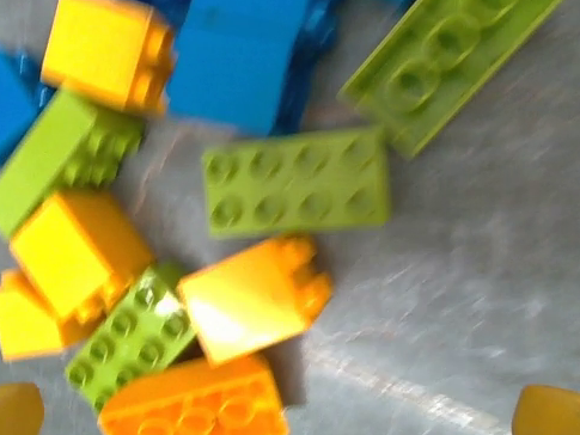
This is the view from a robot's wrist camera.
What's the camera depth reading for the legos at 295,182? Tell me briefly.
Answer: Around 15.9 cm.
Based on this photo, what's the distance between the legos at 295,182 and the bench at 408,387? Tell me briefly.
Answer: About 8.8 cm, straight-line.
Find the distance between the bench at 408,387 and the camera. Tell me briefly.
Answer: Estimated at 17.4 cm.
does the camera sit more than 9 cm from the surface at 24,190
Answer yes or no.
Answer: Yes
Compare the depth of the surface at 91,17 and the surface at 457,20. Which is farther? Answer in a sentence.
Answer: The surface at 91,17 is the farther one.
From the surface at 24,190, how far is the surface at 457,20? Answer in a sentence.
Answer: I get 16.3 cm.
